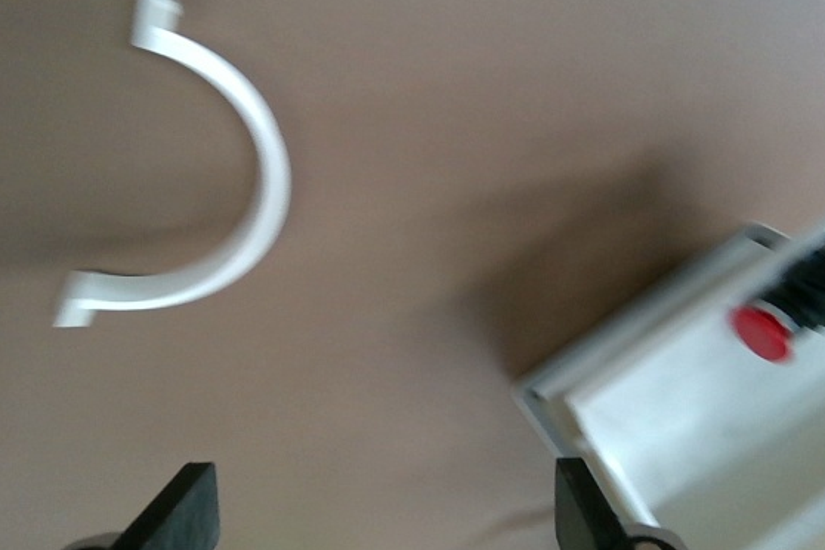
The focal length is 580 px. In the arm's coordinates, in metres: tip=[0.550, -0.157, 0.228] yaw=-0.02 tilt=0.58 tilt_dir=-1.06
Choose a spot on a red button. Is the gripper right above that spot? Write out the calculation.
Red button: at (765, 334)
Going straight down, the gripper lands at: (286, 167)
Offset right in the image ≈ 0.312 m
Offset up in the image ≈ -0.141 m
Image right, in the arm's axes = (cos(yaw), sin(yaw)) = (cos(-0.02), sin(-0.02)) = (1.000, -0.020)
Image up, in the arm's axes = (-sin(yaw), cos(yaw)) = (0.020, 1.000)
Move = offset right * image right + offset up * image up = 0.312 * (1.000, -0.020) + (-0.141) * (0.020, 1.000) = (0.309, -0.147) m
Goal = tip + move = (0.550, -0.157) + (0.309, -0.147) = (0.859, -0.304) m
Length of the move = sqrt(0.309^2 + (-0.147)^2) = 0.342 m
Lined up (within 0.02 m)? 0.342 >= 0.02, so no
